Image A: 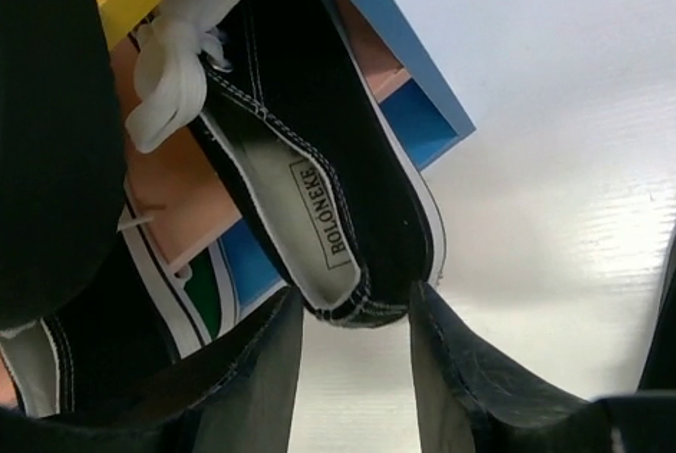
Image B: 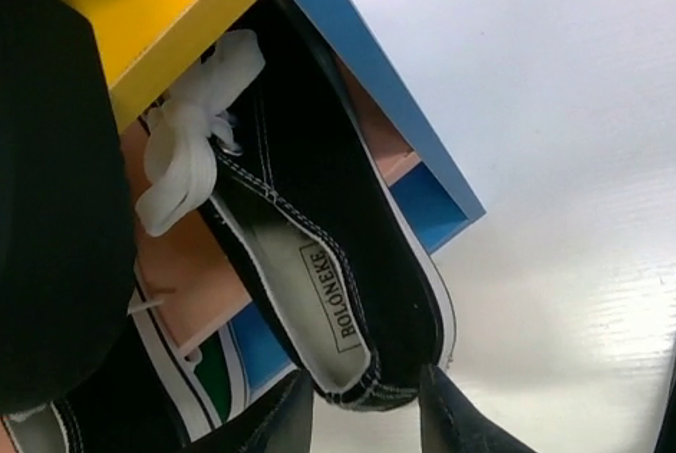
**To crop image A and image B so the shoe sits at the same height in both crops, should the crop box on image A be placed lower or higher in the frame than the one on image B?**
higher

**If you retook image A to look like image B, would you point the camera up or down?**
up

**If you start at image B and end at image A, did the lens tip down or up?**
down

